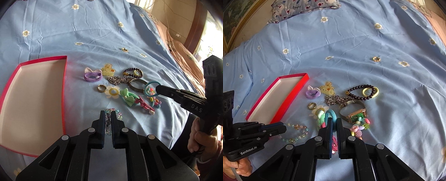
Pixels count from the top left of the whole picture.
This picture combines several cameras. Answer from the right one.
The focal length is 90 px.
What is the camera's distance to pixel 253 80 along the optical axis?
26.31 inches

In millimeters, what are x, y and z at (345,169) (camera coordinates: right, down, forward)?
(17, 121, 104)

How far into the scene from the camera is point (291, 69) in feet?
1.712

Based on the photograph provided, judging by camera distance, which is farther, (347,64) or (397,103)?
(347,64)

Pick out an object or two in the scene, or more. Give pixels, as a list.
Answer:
- pastel crystal bracelet [295, 133]
- teal hair tie [330, 114]

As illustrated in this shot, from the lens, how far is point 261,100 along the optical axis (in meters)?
0.345

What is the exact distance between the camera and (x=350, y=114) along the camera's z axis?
0.169 meters

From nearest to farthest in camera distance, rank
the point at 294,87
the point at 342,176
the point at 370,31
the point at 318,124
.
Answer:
1. the point at 342,176
2. the point at 318,124
3. the point at 294,87
4. the point at 370,31

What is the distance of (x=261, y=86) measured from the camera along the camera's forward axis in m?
0.551

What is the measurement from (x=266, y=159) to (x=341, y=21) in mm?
690

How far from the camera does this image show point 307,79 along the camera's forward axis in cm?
36.4

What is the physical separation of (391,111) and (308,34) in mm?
600

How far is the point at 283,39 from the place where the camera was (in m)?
0.514

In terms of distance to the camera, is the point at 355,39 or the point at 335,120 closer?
the point at 335,120

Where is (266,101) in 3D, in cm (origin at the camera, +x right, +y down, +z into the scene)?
(-30.7, 4.8, 34.3)

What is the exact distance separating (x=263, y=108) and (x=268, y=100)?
48 mm

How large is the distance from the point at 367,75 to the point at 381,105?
0.105 m

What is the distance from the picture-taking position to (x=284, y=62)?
0.558 metres
